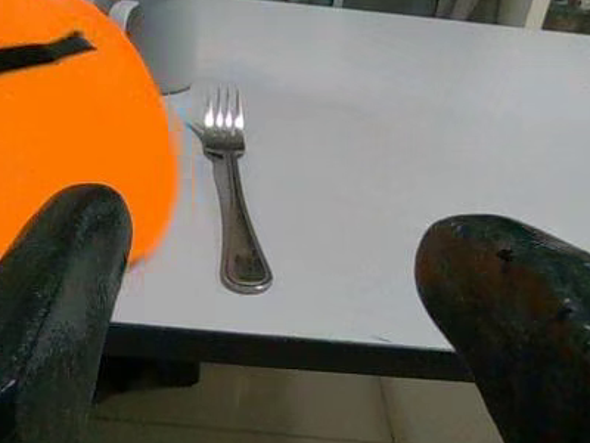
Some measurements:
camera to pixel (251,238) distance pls Around 10.9 inches
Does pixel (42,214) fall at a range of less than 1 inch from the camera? No
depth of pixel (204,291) Around 9.4 inches
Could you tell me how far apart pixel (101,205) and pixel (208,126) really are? Around 10.9 inches
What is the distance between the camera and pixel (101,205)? Around 3.4 inches
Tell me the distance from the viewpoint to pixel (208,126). Around 14.0 inches
